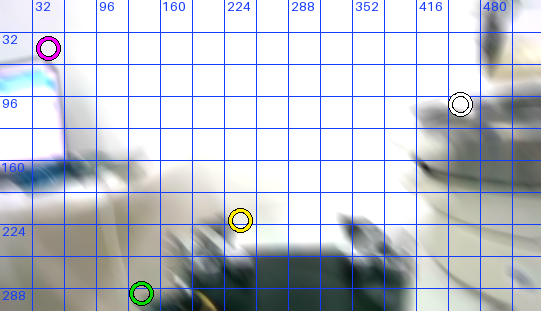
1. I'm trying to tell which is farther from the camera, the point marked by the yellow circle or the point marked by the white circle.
The point marked by the yellow circle.
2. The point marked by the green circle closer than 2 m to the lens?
Yes.
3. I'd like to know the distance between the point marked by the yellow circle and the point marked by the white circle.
0.533 m.
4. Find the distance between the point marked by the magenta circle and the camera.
0.692 m.
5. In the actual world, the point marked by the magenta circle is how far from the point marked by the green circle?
0.710 m.
